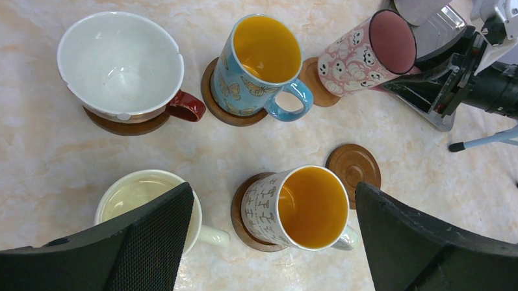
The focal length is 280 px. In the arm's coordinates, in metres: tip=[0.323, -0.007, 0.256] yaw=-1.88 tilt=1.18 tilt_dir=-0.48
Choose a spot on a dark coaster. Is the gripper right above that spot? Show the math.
Dark coaster: pixel (258, 244)
Going straight down, the gripper lands at: (203, 215)
Error right in the picture ≈ 0.074 m
Error up in the picture ≈ -0.036 m
Picture right, in the arm's axes = (cos(yaw), sin(yaw)) = (cos(-1.88), sin(-1.88)) = (-0.304, -0.953)
Picture up, in the arm's axes = (-sin(yaw), cos(yaw)) = (0.953, -0.304)
Move = error right × picture right + error up × picture up = 0.074 × (-0.304, -0.953) + (-0.036) × (0.953, -0.304) = (-0.057, -0.060) m
New position = tip + move = (0.323, -0.007) + (-0.057, -0.060) = (0.266, -0.067) m
Length of the move = √((-0.057)² + (-0.060)²) = 0.083 m
Lined up (within 0.02 m)? 0.083 ≥ 0.02, so no
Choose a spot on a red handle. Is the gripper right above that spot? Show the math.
Red handle: pixel (185, 107)
Going straight down, the gripper lands at: (203, 215)
Error right in the picture ≈ -0.040 m
Error up in the picture ≈ 0.108 m
Picture right, in the arm's axes = (cos(yaw), sin(yaw)) = (cos(-1.88), sin(-1.88)) = (-0.304, -0.953)
Picture up, in the arm's axes = (-sin(yaw), cos(yaw)) = (0.953, -0.304)
Move = error right × picture right + error up × picture up = -0.040 × (-0.304, -0.953) + 0.108 × (0.953, -0.304) = (0.115, 0.005) m
New position = tip + move = (0.323, -0.007) + (0.115, 0.005) = (0.438, -0.002) m
Length of the move = √(0.115² + 0.005²) = 0.115 m
Lined up (within 0.02 m)? 0.115 ≥ 0.02, so no
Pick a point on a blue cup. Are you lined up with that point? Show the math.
Blue cup: pixel (258, 67)
Going straight down, the gripper lands at: (203, 215)
Error right in the picture ≈ 0.048 m
Error up in the picture ≈ 0.189 m
Picture right, in the arm's axes = (cos(yaw), sin(yaw)) = (cos(-1.88), sin(-1.88)) = (-0.304, -0.953)
Picture up, in the arm's axes = (-sin(yaw), cos(yaw)) = (0.953, -0.304)
Move = error right × picture right + error up × picture up = 0.048 × (-0.304, -0.953) + 0.189 × (0.953, -0.304) = (0.166, -0.103) m
New position = tip + move = (0.323, -0.007) + (0.166, -0.103) = (0.489, -0.110) m
Length of the move = √(0.166² + (-0.103)²) = 0.195 m
Lined up (within 0.02 m)? 0.195 ≥ 0.02, so no
